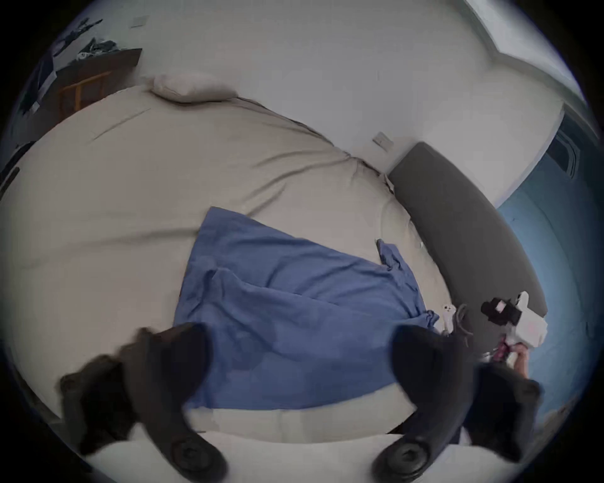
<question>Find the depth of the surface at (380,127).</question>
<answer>108.3 centimetres</answer>
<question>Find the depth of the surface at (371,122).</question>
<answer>105.7 centimetres</answer>
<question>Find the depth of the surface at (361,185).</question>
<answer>89.3 centimetres</answer>
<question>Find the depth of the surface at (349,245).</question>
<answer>48.3 centimetres</answer>
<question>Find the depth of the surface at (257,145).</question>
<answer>55.1 centimetres</answer>
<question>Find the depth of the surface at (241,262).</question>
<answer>27.0 centimetres</answer>
